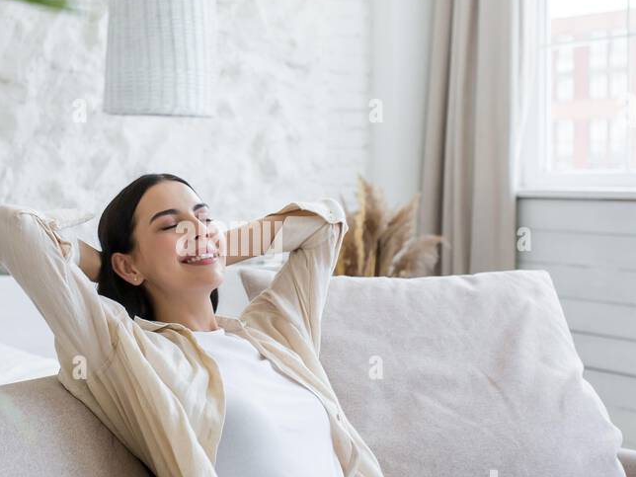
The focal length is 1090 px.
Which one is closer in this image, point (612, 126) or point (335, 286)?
point (335, 286)

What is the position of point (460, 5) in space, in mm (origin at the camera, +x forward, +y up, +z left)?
(4514, 942, -573)

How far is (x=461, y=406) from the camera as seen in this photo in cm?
190

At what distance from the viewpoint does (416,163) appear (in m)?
4.77

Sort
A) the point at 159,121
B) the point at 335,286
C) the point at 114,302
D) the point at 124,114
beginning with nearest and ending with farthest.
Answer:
the point at 114,302
the point at 335,286
the point at 124,114
the point at 159,121

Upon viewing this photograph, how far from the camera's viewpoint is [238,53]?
435 cm

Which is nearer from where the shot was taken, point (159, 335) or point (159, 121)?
point (159, 335)

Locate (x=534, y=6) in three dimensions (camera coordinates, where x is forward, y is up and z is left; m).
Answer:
(4.46, 0.92, -0.86)

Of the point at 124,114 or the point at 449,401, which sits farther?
the point at 124,114

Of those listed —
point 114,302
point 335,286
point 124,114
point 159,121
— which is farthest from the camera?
point 159,121

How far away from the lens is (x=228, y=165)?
4.33 meters

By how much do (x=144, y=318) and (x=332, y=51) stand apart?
3.00m

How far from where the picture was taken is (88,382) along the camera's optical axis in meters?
1.53

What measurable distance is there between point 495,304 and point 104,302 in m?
0.82

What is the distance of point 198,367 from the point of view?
1.60 m

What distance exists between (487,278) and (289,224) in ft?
1.38

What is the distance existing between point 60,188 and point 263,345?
2.33 m

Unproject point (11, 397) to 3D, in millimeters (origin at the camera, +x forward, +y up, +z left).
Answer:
(1474, -221, 426)

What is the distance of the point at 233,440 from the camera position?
1.55 m

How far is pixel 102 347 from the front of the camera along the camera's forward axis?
1538 millimetres

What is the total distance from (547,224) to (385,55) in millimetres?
1032

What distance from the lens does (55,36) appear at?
387 centimetres

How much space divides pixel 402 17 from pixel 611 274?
143 centimetres
